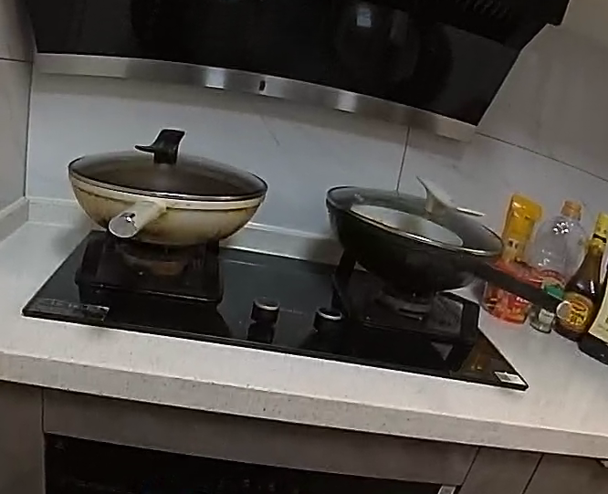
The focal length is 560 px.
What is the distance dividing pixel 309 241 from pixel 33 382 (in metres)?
0.712

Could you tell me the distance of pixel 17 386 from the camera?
60.7cm

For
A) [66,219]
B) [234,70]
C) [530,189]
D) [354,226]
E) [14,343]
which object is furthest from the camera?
[530,189]

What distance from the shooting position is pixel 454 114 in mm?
1113

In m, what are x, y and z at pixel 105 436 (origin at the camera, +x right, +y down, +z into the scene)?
(-0.247, 0.236, 0.645)

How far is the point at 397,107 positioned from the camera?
3.640 ft

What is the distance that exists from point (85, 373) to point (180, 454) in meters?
0.167

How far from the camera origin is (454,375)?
0.802m

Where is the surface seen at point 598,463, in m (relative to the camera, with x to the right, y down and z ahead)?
(0.494, 0.306, 0.771)

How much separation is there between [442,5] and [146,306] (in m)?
0.716

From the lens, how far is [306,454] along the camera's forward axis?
687 mm

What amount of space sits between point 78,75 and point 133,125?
15.9 centimetres

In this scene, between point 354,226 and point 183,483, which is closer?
point 183,483

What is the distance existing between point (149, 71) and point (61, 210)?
0.357 m

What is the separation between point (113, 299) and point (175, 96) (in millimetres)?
510

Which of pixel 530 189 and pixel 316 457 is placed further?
pixel 530 189

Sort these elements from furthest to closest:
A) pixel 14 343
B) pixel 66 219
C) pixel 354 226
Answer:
pixel 66 219 > pixel 354 226 > pixel 14 343

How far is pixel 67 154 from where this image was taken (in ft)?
3.632

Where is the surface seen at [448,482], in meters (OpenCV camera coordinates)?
(0.220, 0.319, 0.737)

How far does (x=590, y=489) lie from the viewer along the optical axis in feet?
2.577

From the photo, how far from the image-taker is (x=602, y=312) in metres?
1.058

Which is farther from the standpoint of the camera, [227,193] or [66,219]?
[66,219]

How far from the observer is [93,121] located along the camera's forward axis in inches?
43.18
